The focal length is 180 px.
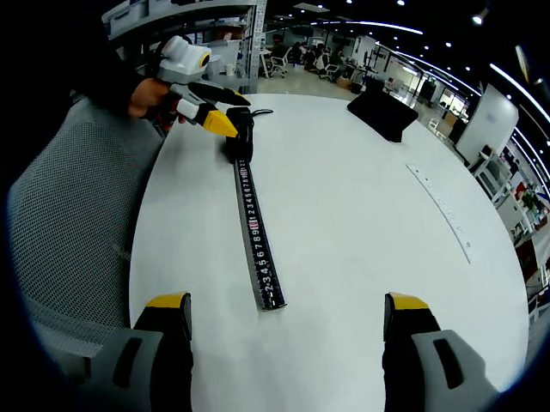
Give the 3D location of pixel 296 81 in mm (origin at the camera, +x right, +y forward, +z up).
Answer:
(292, 3120, 2700)

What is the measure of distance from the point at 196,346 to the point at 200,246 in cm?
12.0

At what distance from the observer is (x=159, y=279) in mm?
170

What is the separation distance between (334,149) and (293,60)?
17.588 ft

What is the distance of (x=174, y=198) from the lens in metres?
0.243

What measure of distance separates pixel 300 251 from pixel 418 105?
597.1cm

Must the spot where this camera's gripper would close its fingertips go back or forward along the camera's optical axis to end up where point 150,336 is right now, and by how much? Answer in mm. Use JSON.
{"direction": "back", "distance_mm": 71}

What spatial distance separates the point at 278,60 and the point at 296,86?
127.5 centimetres

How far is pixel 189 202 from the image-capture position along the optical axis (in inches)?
9.52

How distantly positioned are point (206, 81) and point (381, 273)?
423 millimetres

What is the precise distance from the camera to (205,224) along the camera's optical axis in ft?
0.736

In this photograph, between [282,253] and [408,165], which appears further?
[408,165]

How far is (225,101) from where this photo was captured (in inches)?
10.93

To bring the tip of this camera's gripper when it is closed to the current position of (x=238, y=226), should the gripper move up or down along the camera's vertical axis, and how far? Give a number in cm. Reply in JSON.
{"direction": "up", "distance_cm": 4.2}

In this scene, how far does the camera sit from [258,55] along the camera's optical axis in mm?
738

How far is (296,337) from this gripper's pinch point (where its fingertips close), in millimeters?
76

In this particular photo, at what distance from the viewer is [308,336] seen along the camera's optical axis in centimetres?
15.6

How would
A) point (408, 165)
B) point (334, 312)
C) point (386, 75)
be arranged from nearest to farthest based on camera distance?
1. point (334, 312)
2. point (408, 165)
3. point (386, 75)

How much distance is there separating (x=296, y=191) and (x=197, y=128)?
30.2 centimetres

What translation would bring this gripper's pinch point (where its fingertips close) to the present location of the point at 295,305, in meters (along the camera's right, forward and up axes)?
(0.010, 0.051, -0.039)

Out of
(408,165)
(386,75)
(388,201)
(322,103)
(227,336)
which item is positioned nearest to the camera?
(227,336)

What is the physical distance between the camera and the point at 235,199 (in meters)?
0.254

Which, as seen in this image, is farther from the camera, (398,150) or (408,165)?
(398,150)

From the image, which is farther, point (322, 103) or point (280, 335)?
point (322, 103)

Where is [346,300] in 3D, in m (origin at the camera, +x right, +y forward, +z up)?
(0.075, 0.183, -0.104)

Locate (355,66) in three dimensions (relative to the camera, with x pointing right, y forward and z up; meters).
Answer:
(1.813, 3.182, 3.578)

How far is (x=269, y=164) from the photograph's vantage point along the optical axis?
0.310 meters
